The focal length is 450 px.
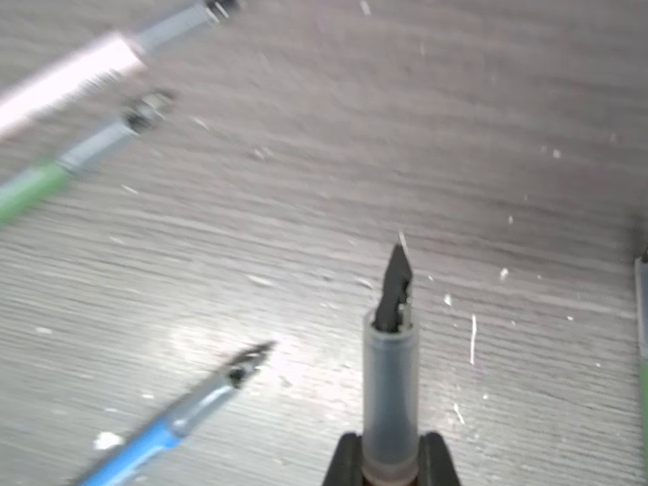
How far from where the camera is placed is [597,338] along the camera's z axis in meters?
0.143

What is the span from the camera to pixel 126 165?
18.1cm

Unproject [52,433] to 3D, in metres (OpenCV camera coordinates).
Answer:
(-0.110, 0.073, 0.214)

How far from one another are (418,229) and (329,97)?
54mm

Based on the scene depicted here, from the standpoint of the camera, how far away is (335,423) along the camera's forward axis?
0.579 ft

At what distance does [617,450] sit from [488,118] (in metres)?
0.117

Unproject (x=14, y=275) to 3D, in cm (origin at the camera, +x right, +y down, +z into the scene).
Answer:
(-12.3, 1.0, 20.5)

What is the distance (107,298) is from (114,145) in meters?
0.057

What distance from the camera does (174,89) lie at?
17.0cm

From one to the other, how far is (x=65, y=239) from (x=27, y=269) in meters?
0.022

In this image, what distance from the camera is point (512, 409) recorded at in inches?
6.15

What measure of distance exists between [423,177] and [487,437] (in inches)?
3.57

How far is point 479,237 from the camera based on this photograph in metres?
0.148

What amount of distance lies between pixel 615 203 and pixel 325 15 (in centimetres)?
11.4

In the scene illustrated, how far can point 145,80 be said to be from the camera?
0.565 ft

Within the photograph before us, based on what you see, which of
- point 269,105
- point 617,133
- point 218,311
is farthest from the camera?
point 218,311

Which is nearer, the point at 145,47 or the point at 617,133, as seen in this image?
the point at 617,133

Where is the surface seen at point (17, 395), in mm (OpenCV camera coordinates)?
(-125, 58, 216)

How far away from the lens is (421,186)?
15.1cm

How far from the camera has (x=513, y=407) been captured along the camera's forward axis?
0.512 feet

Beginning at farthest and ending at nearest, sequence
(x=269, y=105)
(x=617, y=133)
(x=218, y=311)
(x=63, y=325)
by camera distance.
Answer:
(x=63, y=325)
(x=218, y=311)
(x=269, y=105)
(x=617, y=133)

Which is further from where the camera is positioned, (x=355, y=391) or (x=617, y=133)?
(x=355, y=391)

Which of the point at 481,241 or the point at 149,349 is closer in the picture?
the point at 481,241
